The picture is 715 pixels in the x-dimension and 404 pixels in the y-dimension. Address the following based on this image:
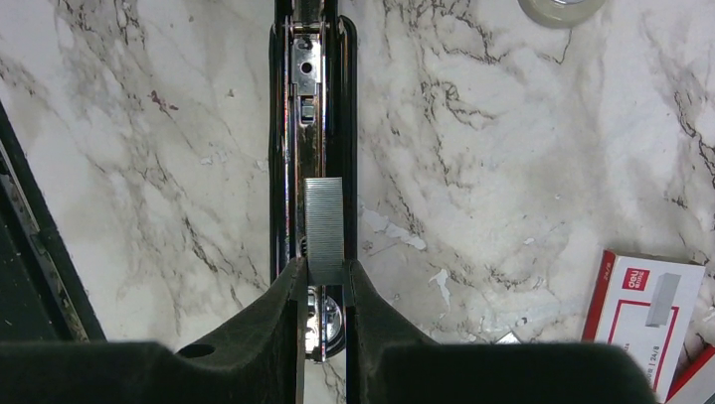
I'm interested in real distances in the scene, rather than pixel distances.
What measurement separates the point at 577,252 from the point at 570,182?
34mm

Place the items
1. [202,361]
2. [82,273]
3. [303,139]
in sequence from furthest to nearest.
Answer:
1. [82,273]
2. [303,139]
3. [202,361]

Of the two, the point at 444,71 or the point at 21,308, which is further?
the point at 21,308

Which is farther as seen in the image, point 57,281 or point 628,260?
point 57,281

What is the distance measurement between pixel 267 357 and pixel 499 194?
15.6 cm

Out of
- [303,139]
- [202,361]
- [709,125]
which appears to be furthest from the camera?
[709,125]

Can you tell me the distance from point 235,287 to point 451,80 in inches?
5.56

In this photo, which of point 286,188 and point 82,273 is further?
point 82,273

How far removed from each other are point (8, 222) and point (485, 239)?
0.240 m

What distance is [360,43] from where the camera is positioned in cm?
18.9

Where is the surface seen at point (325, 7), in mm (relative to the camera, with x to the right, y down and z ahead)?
(-12, -72, 160)

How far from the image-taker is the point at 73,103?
0.653 ft

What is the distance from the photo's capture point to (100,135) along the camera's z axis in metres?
0.201

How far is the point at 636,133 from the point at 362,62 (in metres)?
0.124

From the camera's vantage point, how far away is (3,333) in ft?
0.730

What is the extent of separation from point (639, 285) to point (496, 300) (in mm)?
61

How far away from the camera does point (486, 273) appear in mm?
205

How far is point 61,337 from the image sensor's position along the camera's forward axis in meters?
0.224

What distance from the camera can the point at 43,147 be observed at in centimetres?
20.3

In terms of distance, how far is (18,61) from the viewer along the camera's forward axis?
0.645 ft

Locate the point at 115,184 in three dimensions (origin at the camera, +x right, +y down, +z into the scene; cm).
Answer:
(-11.7, -0.9, 20.5)

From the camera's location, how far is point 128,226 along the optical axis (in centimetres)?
20.9

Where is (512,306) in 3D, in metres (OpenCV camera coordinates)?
(0.074, 0.050, 0.208)
